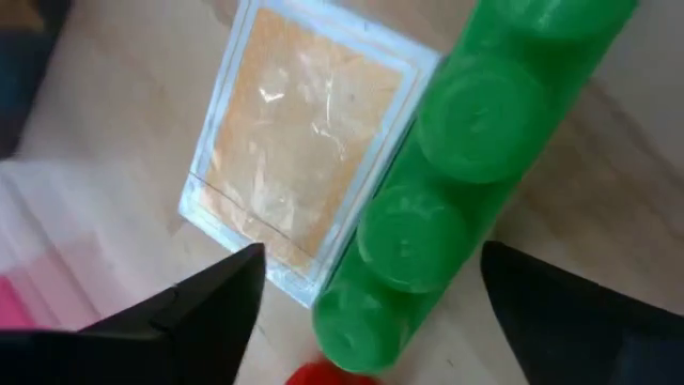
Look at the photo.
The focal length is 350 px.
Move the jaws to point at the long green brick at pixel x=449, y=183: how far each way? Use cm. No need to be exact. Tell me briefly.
About 1 cm right and 3 cm up.
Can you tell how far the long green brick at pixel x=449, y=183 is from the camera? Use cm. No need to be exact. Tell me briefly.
I'd estimate 8 cm.
